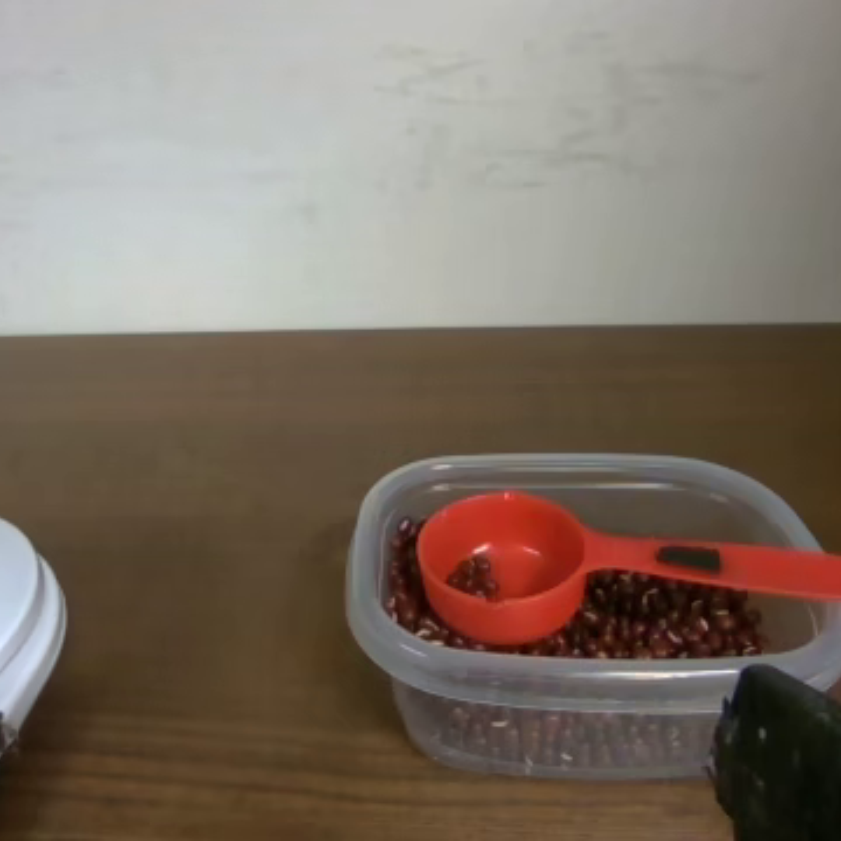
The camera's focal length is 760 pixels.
Measured at the fingertips, my distance to the scoop at pixel (x=543, y=550) is 204 millimetres.
